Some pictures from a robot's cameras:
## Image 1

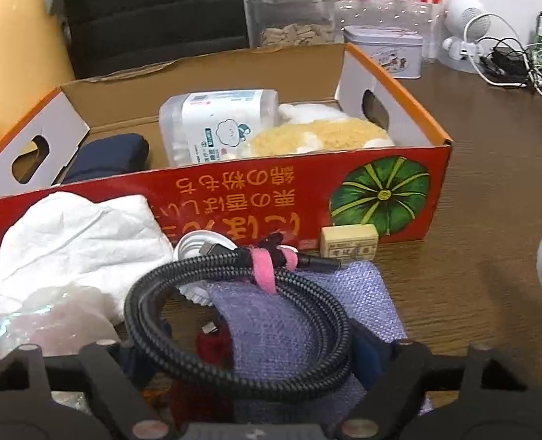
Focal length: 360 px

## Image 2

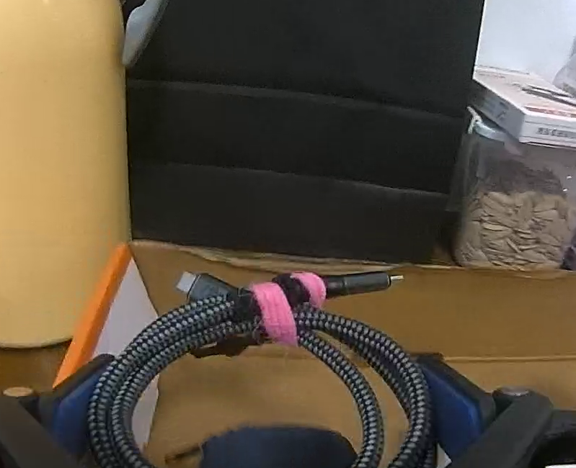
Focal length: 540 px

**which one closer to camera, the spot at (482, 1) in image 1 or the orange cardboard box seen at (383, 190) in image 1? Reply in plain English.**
The orange cardboard box seen at (383, 190) in image 1, by the look of it.

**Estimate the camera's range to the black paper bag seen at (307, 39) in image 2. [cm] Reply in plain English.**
I'd say 36.0 cm.

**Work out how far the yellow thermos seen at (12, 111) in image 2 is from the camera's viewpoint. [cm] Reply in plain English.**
23.6 cm from the camera.

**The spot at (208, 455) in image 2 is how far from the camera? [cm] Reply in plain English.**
That's 21.7 cm.

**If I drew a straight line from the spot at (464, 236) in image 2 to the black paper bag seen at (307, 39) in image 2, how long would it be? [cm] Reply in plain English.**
They're about 19.8 cm apart.

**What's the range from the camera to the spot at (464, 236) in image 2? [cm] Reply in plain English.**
Approximately 42.0 cm.

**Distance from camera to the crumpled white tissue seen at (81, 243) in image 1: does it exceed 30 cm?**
No

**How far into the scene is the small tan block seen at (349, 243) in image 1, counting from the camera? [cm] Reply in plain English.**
It's 19.6 cm away.

